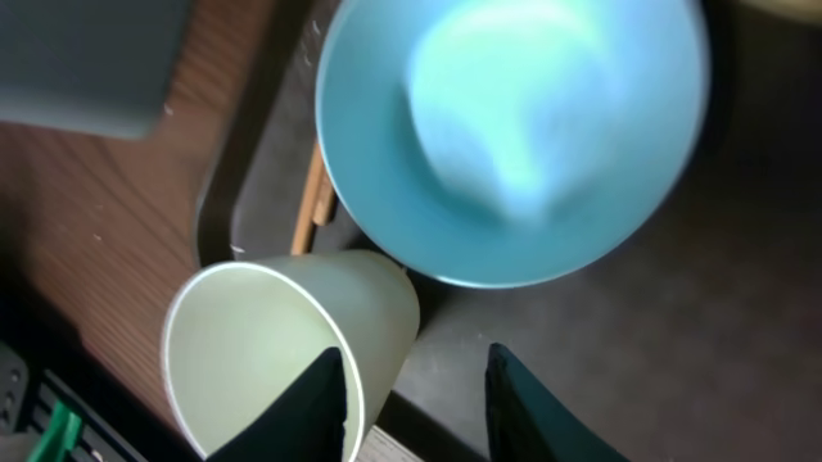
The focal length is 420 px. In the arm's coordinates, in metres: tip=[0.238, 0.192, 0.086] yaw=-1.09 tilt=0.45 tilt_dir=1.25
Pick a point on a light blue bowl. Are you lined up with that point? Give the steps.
Light blue bowl: pixel (478, 250)
Spot straight below the gripper: (477, 286)
Error right in the image ≈ 0.005 m
Error up in the image ≈ 0.020 m
Image right, in the arm's axes = (cos(yaw), sin(yaw)) = (cos(-1.09), sin(-1.09)) = (0.462, -0.887)
Image up, in the arm's axes = (-sin(yaw), cos(yaw)) = (0.887, 0.462)
Move = error right × image right + error up × image up = 0.005 × (0.462, -0.887) + 0.020 × (0.887, 0.462) = (0.020, 0.005) m
Goal = tip + move = (0.238, 0.192) + (0.020, 0.005) = (0.258, 0.197) m
Distance to move = √(0.020² + 0.005²) = 0.021 m
Lined up (within 0.02 m)? 0.021 ≥ 0.02, so no
